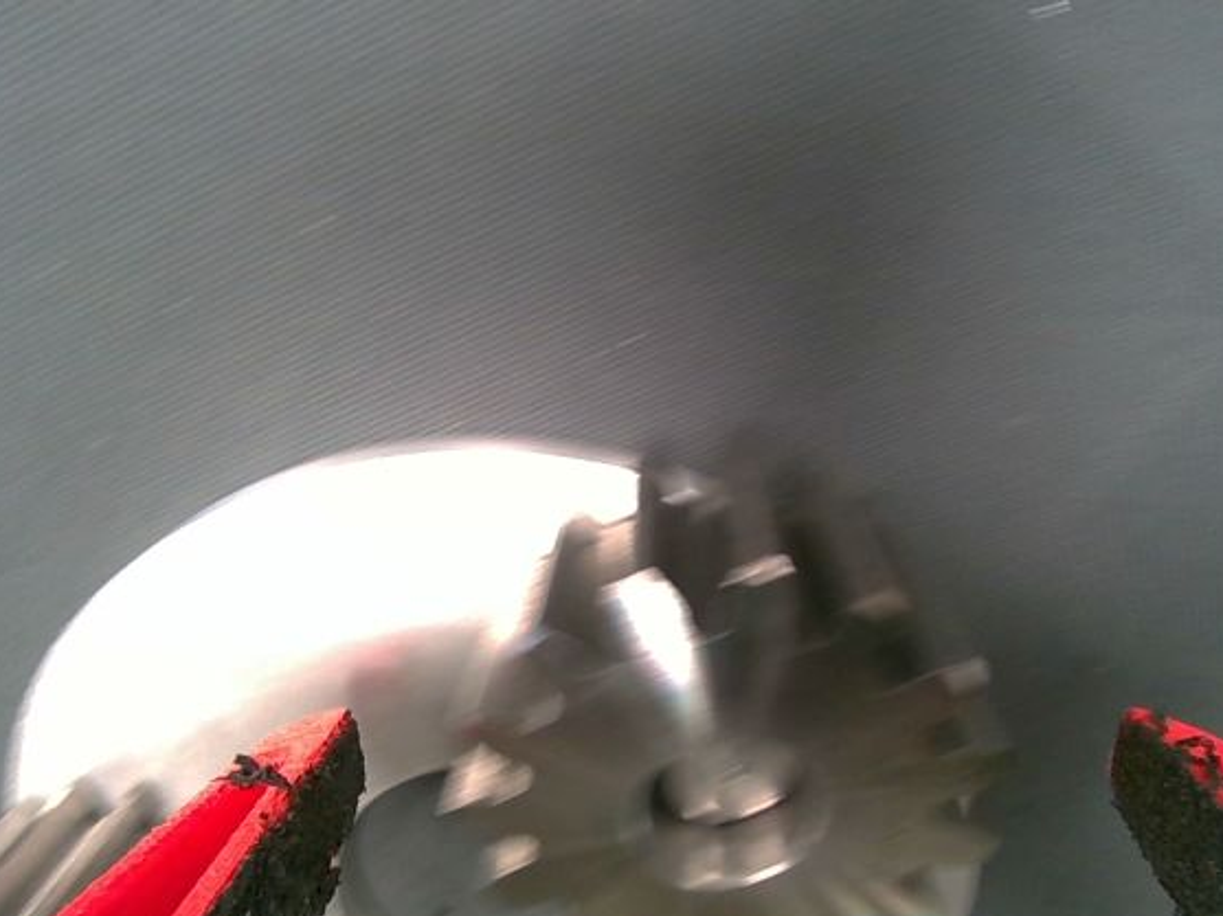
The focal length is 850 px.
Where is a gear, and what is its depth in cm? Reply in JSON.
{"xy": [714, 763], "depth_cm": 7.5}
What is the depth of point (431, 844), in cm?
12.5
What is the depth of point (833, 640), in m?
0.068
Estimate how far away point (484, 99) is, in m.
0.086
